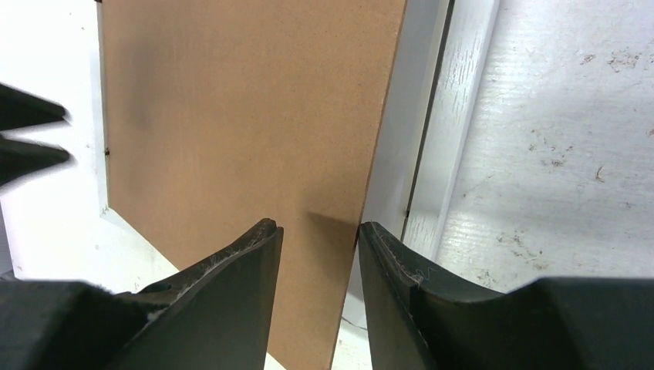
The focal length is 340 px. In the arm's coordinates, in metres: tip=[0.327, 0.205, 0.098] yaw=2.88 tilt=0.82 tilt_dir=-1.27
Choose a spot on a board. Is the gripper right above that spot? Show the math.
Board: at (247, 116)
Spot straight below the gripper: (328, 219)
Gap right in the picture ~ -0.061 m
Gap up in the picture ~ 0.048 m
Picture right, in the arm's axes = (cos(yaw), sin(yaw)) = (cos(2.88), sin(2.88)) = (-0.966, 0.259)
Picture up, in the arm's axes = (-sin(yaw), cos(yaw)) = (-0.259, -0.966)
Move = gap right * picture right + gap up * picture up = -0.061 * (-0.966, 0.259) + 0.048 * (-0.259, -0.966) = (0.046, -0.062) m
Target = tip + move = (0.327, 0.205) + (0.046, -0.062) = (0.373, 0.143) m
Length of the move = sqrt(0.046**2 + (-0.062)**2) = 0.077 m
Lined up (within 0.02 m)? 0.077 >= 0.02, so no
